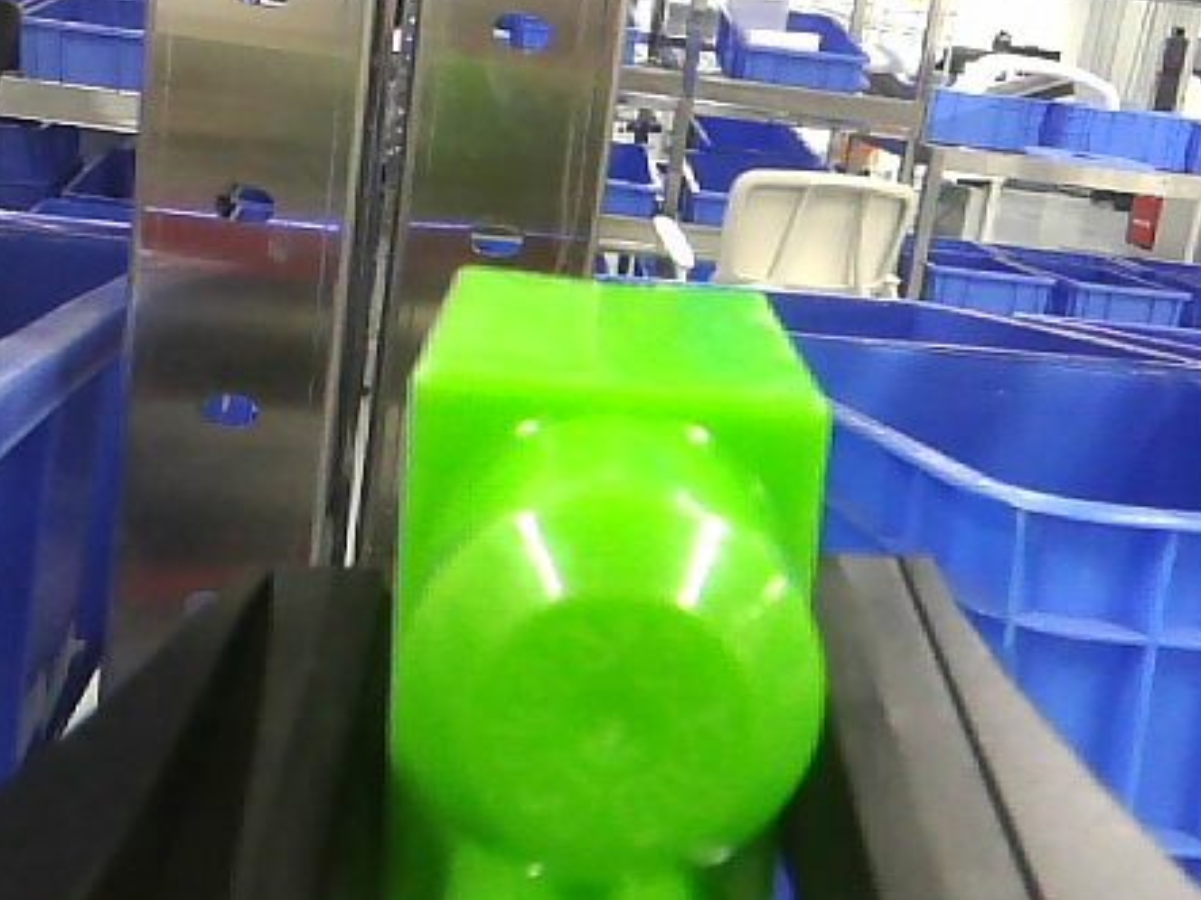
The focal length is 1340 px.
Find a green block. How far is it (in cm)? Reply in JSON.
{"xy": [608, 570], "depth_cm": 8.1}
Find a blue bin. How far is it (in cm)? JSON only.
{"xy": [1134, 570], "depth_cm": 29.7}
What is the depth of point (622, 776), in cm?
8.3
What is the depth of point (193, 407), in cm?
30.1
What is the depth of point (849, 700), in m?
0.090
